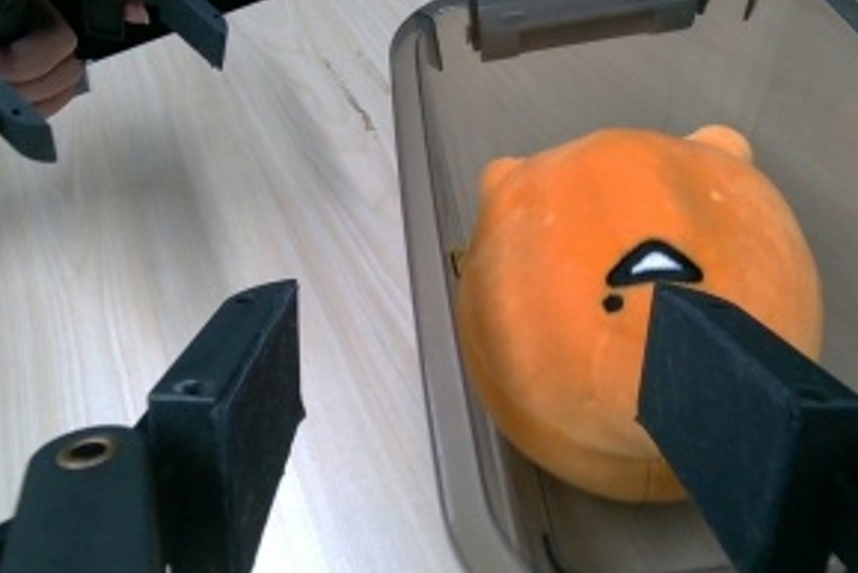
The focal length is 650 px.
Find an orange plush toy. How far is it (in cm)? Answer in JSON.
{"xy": [633, 209], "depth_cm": 20.2}
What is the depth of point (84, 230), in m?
0.396
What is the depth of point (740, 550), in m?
0.076
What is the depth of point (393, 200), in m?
0.377
